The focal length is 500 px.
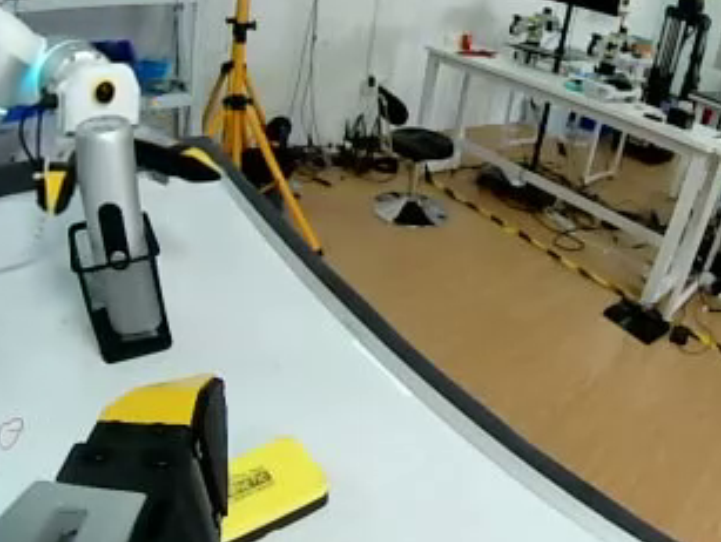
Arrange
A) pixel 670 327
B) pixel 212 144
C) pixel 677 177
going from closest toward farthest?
1. pixel 212 144
2. pixel 670 327
3. pixel 677 177

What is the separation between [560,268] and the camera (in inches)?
80.59

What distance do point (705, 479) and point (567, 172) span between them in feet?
7.824

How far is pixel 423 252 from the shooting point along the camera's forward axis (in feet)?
6.862

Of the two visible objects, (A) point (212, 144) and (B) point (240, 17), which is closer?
(A) point (212, 144)

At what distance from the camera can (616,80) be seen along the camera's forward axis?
5.751 ft

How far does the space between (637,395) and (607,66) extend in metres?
1.472

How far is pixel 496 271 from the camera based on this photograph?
6.606 feet

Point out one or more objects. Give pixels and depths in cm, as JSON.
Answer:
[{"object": "eraser", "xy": [266, 486], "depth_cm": 29.9}, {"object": "probe", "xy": [113, 219], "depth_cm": 34.8}]

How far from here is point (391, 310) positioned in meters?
1.751

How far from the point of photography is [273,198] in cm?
225.3

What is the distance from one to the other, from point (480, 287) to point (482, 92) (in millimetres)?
2195

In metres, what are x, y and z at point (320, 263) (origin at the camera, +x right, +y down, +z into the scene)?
(-0.046, -0.007, 0.567)

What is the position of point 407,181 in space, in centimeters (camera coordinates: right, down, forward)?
(25.8, -49.3, 271.0)

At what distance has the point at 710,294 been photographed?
73.25 inches

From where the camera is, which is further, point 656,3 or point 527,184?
point 656,3

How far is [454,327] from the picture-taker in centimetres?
169.6

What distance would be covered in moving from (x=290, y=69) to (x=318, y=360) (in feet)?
8.160
